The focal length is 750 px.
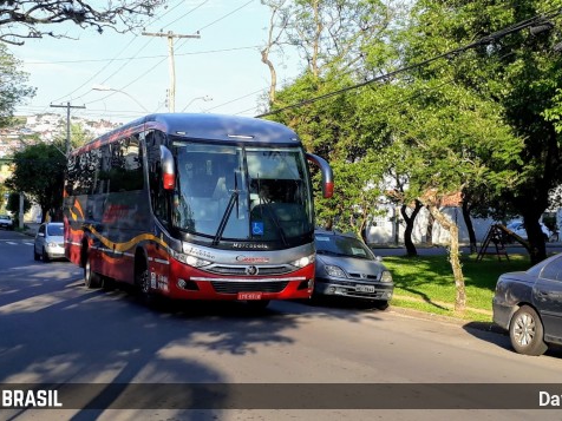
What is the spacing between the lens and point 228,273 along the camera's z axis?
1300 centimetres

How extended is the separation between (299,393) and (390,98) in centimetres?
1381

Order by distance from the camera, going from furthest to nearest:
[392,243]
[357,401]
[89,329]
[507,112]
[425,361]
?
[392,243] → [507,112] → [89,329] → [425,361] → [357,401]

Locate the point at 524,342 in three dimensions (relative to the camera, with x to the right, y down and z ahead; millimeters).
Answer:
(3469, 1883, 10784)

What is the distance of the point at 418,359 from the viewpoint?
10.1m

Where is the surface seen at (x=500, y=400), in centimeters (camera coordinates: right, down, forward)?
(223, 194, 772)

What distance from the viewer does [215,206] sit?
1323 centimetres

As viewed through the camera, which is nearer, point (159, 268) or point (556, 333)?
point (556, 333)

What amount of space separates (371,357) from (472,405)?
2.68 meters

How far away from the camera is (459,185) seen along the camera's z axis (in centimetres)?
1710

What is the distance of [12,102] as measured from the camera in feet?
146

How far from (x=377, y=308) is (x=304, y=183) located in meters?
4.11

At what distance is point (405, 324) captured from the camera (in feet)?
46.2

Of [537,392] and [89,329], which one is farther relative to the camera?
[89,329]

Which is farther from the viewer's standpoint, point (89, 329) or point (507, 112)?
point (507, 112)

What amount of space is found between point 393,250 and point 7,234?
128 feet

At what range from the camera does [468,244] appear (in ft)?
177

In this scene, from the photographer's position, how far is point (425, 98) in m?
19.9

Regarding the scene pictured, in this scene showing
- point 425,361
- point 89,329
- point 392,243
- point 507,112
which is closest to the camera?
point 425,361

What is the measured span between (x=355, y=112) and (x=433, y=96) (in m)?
4.77

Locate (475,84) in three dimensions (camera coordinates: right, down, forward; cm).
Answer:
(566, -368, 2203)

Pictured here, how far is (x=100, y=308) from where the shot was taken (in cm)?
1541

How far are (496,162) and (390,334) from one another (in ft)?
29.1
